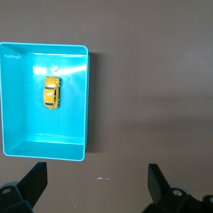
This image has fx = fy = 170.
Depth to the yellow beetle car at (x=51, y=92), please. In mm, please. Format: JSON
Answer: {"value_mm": 530}
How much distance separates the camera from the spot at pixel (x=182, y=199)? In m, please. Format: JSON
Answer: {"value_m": 0.097}
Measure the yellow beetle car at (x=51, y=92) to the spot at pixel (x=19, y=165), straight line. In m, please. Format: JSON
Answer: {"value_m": 0.306}
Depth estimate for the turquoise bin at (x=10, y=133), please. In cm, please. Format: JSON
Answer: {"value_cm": 51.6}
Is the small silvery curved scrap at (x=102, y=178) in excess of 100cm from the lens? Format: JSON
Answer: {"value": false}
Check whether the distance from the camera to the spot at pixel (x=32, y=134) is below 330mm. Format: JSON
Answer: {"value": false}
